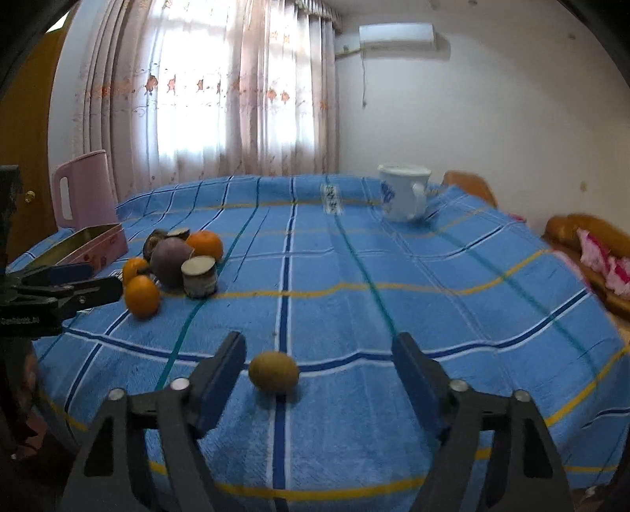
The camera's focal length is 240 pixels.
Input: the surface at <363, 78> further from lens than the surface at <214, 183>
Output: yes
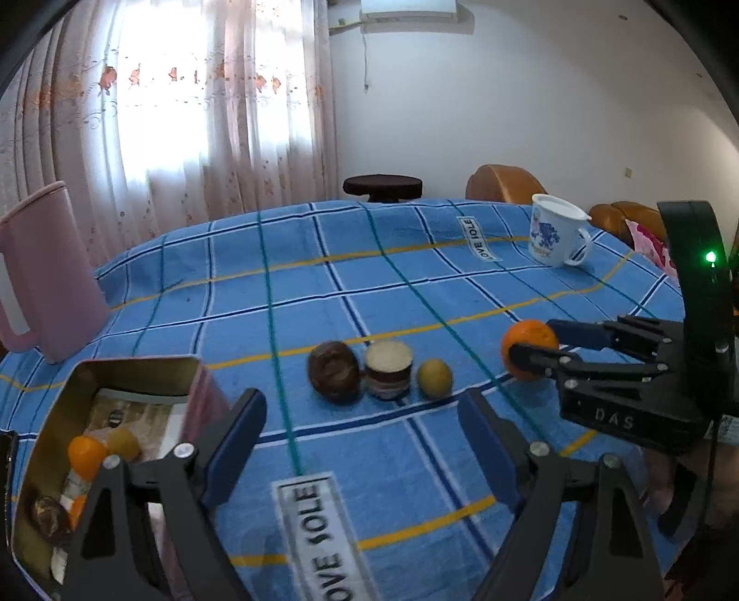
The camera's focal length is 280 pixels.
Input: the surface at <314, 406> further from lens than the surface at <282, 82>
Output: no
